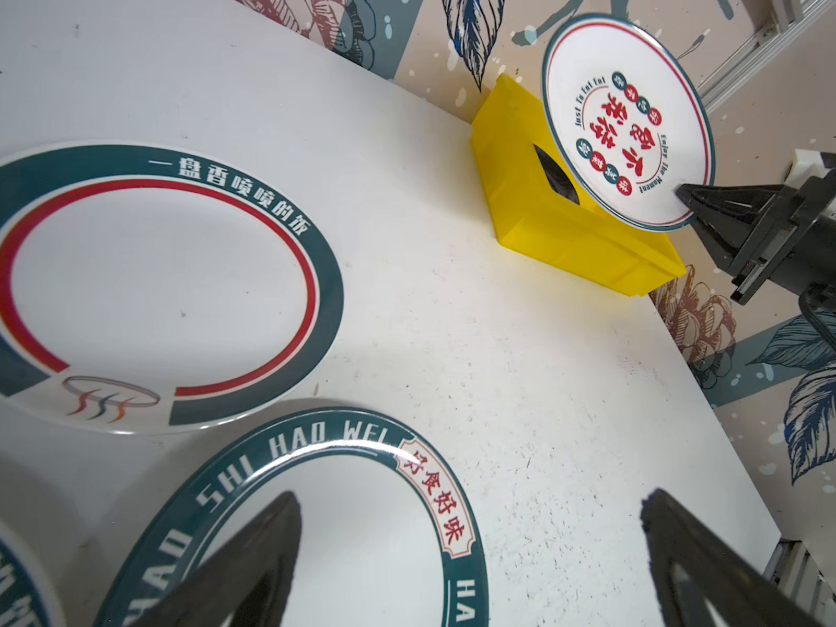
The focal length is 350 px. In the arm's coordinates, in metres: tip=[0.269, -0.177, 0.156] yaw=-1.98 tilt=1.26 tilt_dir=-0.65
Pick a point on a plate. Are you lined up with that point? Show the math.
Plate: at (157, 303)
Going straight down, the gripper lands at: (300, 571)
Error right in the image ≈ -0.115 m
Error up in the image ≈ 0.112 m
Image right, in the arm's axes = (cos(yaw), sin(yaw)) = (cos(-1.98), sin(-1.98)) = (-0.398, -0.917)
Image up, in the arm's axes = (-sin(yaw), cos(yaw)) = (0.917, -0.398)
Move = error right × image right + error up × image up = -0.115 × (-0.398, -0.917) + 0.112 × (0.917, -0.398) = (0.148, 0.061) m
New position = tip + move = (0.269, -0.177) + (0.148, 0.061) = (0.417, -0.116) m
Length of the move = √(0.148² + 0.061²) = 0.160 m
Lined up (within 0.02 m)? 0.160 ≥ 0.02, so no
